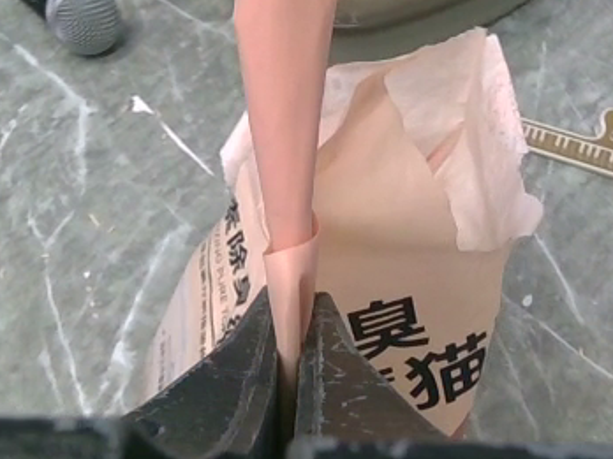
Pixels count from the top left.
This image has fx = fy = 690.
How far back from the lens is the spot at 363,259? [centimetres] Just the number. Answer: 17.8
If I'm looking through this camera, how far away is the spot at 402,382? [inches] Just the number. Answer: 7.8
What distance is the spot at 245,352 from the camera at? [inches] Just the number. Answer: 4.1
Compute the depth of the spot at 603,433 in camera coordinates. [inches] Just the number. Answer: 14.0
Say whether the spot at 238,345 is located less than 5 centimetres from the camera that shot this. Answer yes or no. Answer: no
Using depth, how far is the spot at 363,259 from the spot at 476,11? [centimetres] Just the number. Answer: 35.1
